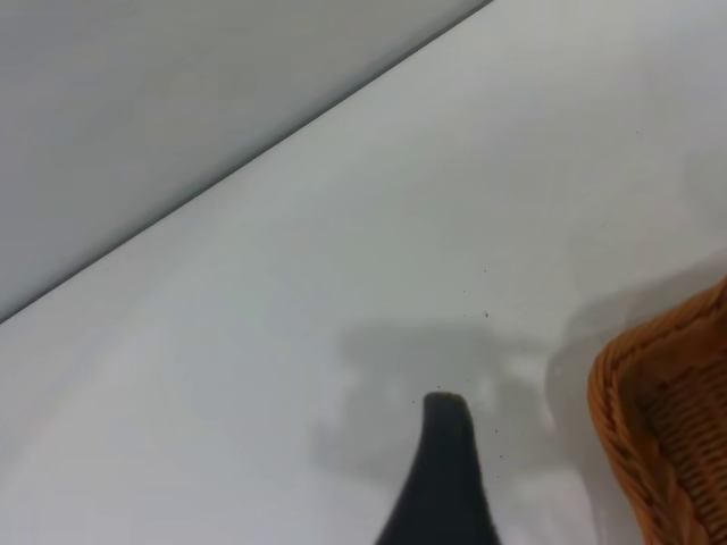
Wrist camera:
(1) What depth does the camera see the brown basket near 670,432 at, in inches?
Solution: Roughly 15 inches.
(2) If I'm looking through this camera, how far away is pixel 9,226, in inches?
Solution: Roughly 17 inches.
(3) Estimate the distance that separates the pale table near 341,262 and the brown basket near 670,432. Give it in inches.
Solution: Roughly 9 inches.
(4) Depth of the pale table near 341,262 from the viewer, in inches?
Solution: Roughly 19 inches.
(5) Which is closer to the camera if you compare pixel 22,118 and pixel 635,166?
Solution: Pixel 22,118.
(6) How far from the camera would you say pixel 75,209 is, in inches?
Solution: Roughly 18 inches.
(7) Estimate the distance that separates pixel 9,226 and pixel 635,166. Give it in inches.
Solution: Roughly 15 inches.
